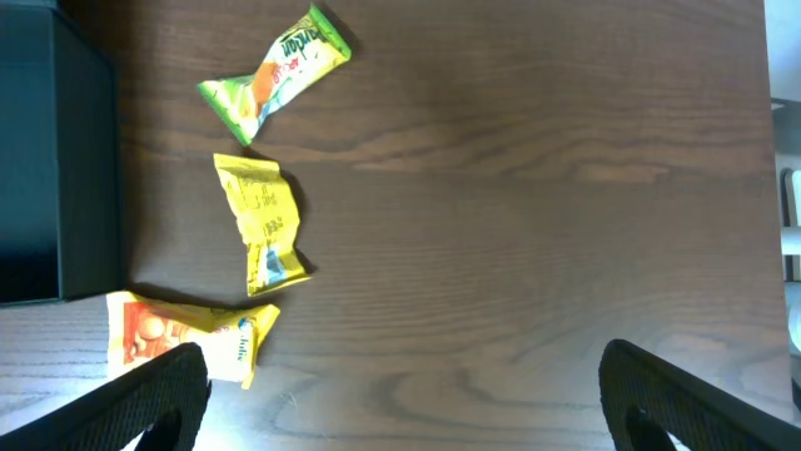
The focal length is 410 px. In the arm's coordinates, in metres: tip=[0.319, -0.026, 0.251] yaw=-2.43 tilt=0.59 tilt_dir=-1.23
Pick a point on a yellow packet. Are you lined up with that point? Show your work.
Yellow packet: pixel (152, 325)
Spot straight below the gripper: (325, 298)
Offset right in the picture ≈ -0.124 m
Offset up in the picture ≈ -0.016 m
Picture right, in the arm's axes = (cos(yaw), sin(yaw)) = (cos(-2.43), sin(-2.43)) = (-0.757, -0.653)
Picture up, in the arm's axes = (-sin(yaw), cos(yaw)) = (0.653, -0.757)
Move = offset right × picture right + offset up × picture up = -0.124 × (-0.757, -0.653) + (-0.016) × (0.653, -0.757) = (0.083, 0.093) m
Goal = tip + move = (0.319, -0.026) + (0.083, 0.093) = (0.402, 0.067) m
Distance to move = √(0.083² + 0.093²) = 0.125 m
Lined up (within 0.02 m)? 0.125 ≥ 0.02, so no
